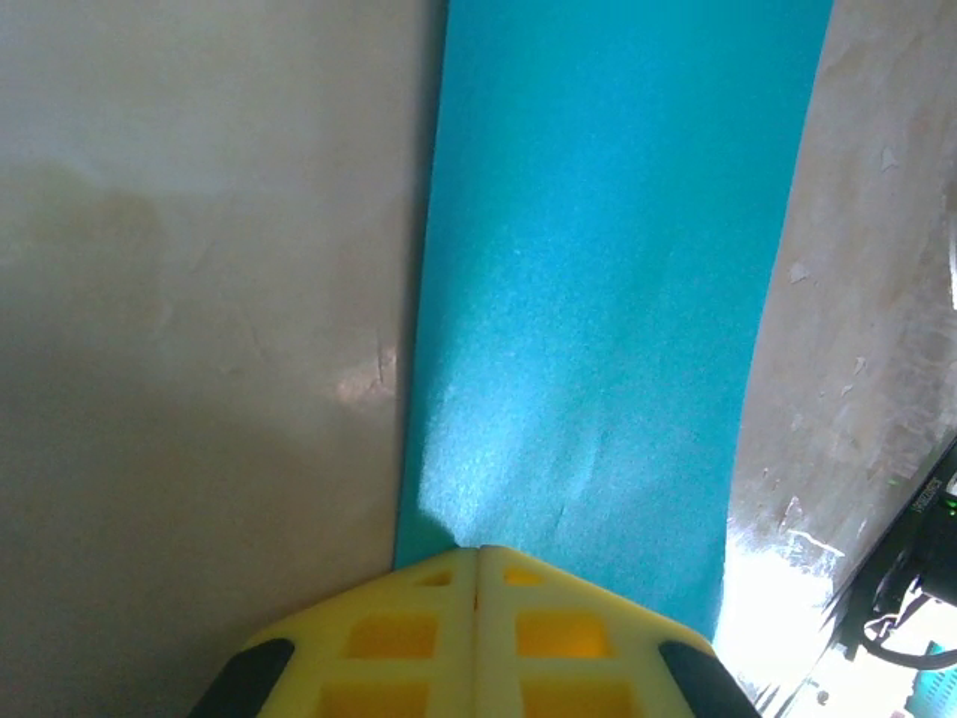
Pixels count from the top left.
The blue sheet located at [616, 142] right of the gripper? yes
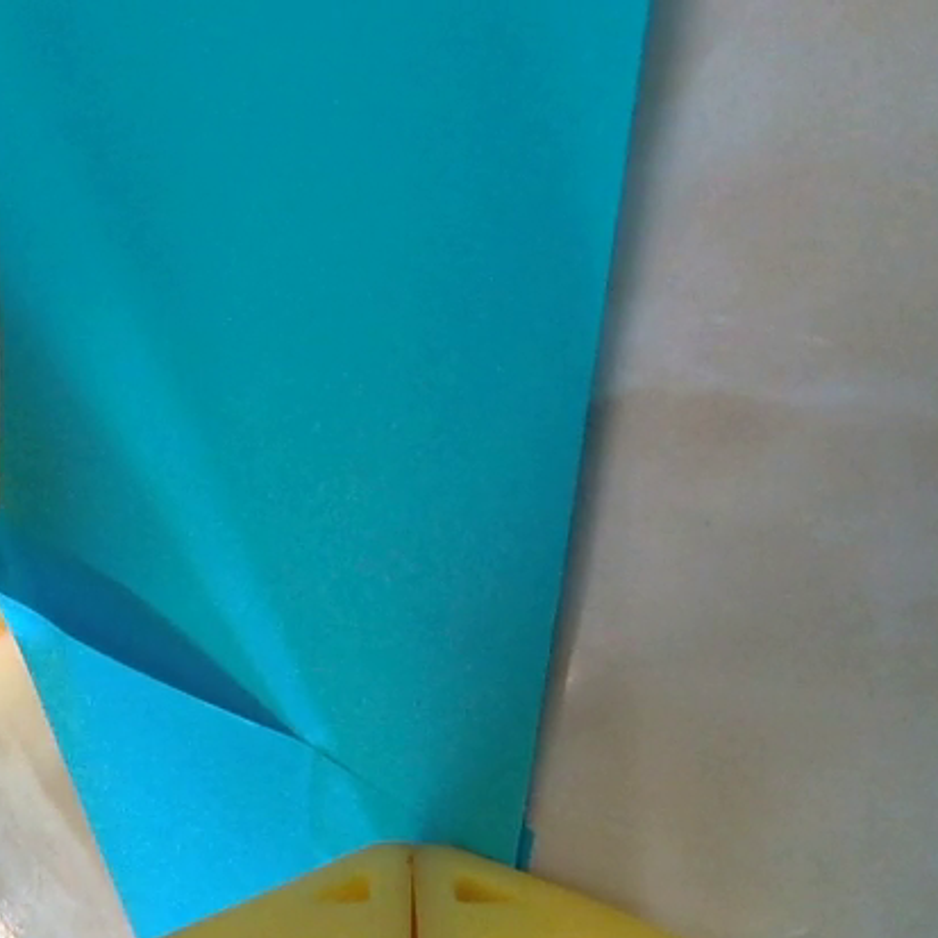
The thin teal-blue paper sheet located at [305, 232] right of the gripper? no
